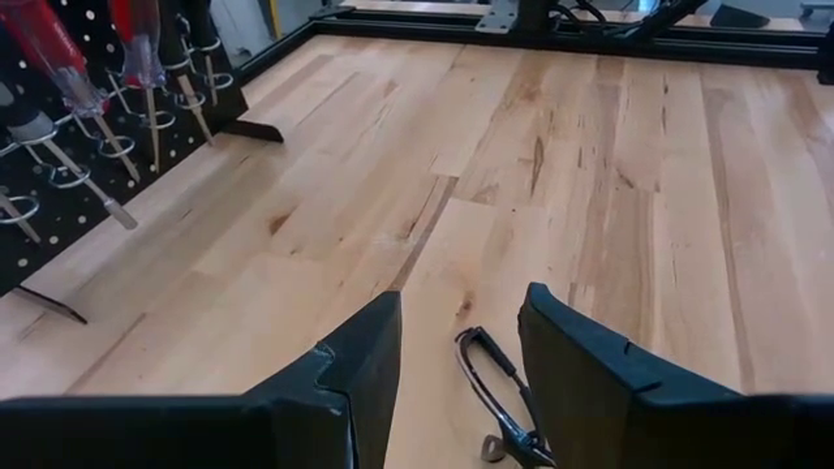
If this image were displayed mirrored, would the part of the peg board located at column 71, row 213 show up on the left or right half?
right
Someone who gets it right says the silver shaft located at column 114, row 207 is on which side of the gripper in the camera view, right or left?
left
